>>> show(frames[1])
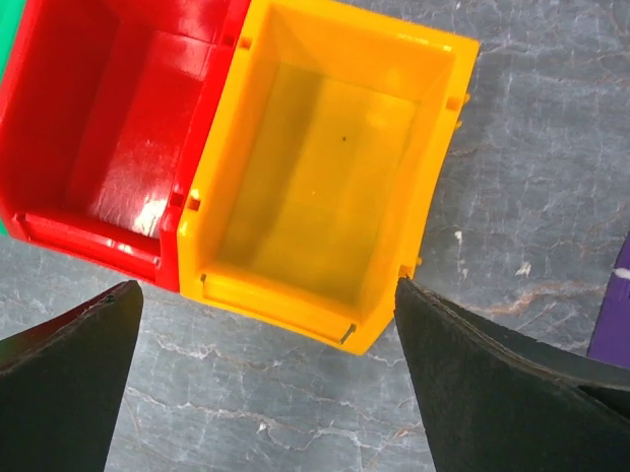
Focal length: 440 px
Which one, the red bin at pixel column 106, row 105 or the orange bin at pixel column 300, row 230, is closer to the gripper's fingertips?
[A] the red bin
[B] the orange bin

B

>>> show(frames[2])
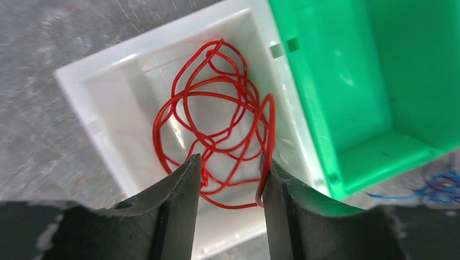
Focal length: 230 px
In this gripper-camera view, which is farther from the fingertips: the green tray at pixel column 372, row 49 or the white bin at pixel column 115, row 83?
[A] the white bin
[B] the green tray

B

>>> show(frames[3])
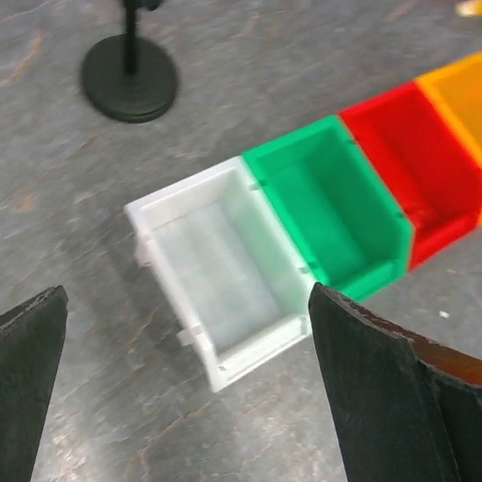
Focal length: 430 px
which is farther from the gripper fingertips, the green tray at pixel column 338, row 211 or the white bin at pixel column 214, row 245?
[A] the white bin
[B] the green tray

B

